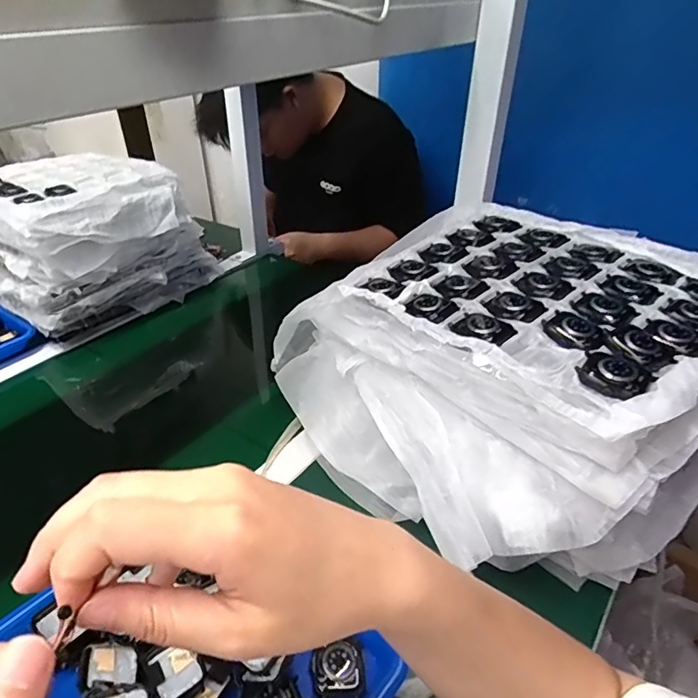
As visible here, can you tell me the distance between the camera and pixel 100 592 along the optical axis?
16.4cm

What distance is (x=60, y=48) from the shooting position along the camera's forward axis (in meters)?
0.451

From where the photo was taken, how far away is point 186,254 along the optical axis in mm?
830

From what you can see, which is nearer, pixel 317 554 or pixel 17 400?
pixel 317 554

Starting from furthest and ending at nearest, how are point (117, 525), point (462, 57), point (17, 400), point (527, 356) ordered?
1. point (17, 400)
2. point (462, 57)
3. point (527, 356)
4. point (117, 525)

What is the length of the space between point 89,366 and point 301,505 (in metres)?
0.663

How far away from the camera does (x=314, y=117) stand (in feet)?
3.448

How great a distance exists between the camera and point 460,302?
0.455 m

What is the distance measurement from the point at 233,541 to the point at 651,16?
609 mm

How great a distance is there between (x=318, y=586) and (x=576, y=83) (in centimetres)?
77.0

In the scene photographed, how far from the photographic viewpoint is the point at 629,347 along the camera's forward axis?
15.48 inches

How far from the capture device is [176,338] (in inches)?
33.94

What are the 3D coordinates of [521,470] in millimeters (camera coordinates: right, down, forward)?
(129, 93, 396)

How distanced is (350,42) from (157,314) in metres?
0.514

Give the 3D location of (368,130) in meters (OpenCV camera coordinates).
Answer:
(0.037, -0.444, 1.076)

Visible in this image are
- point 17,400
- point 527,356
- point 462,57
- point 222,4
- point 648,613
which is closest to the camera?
point 222,4

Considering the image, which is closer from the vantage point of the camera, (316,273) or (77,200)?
(77,200)

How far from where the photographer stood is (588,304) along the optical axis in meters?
0.442

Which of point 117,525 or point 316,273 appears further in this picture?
point 316,273

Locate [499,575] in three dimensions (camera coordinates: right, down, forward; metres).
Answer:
(0.126, 0.192, 0.436)

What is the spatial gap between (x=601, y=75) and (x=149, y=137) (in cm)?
124.0

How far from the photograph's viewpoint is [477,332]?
417mm

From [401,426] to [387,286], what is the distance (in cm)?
13.4
